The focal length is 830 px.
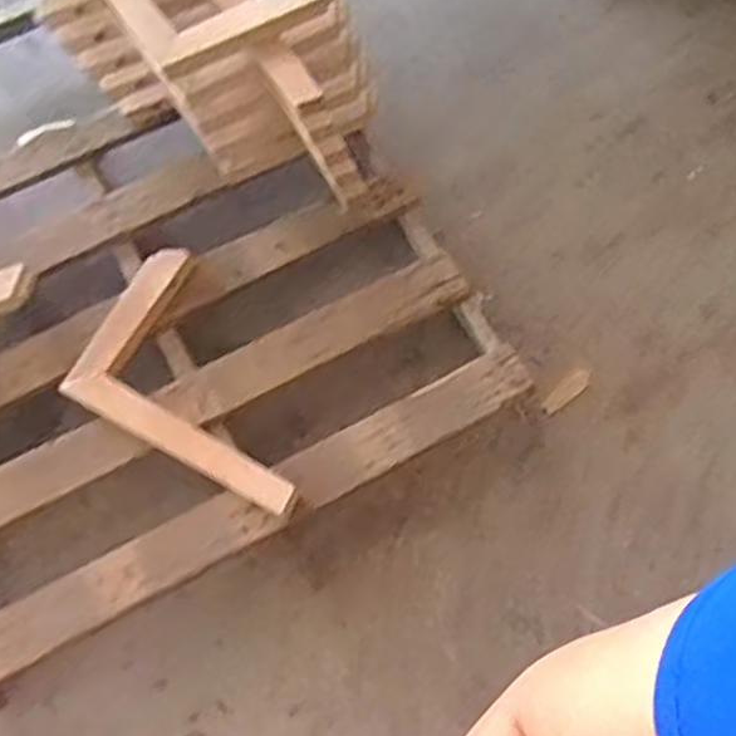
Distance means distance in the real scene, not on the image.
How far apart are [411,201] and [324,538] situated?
0.582 metres

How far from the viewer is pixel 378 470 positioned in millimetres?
1278

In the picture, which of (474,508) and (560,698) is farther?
(474,508)

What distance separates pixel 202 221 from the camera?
61.90 inches

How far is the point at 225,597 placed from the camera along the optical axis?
4.459 ft

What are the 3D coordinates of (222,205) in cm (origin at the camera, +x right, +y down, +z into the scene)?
(-22.9, -27.2, 156.4)

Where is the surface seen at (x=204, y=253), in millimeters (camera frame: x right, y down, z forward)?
(-252, -183, 1507)

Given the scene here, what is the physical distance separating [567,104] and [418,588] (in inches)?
37.80

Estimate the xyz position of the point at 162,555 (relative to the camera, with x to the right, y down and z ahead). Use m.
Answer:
(-0.285, 0.281, 1.286)

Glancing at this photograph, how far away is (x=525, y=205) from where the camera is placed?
5.048 ft

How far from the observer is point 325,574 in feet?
4.337

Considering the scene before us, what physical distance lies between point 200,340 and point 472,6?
2.903 feet

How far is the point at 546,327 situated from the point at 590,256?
0.656 ft

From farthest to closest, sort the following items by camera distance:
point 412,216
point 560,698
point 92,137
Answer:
point 92,137 → point 412,216 → point 560,698

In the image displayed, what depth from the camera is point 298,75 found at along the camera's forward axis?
51.40 inches

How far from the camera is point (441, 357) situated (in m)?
1.466

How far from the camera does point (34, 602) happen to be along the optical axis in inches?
52.56

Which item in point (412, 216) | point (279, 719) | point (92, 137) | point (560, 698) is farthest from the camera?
point (92, 137)

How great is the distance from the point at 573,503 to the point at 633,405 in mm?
198

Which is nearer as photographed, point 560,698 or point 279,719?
point 560,698

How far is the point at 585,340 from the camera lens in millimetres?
1362

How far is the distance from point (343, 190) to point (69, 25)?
19.12 inches

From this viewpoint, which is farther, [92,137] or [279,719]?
[92,137]
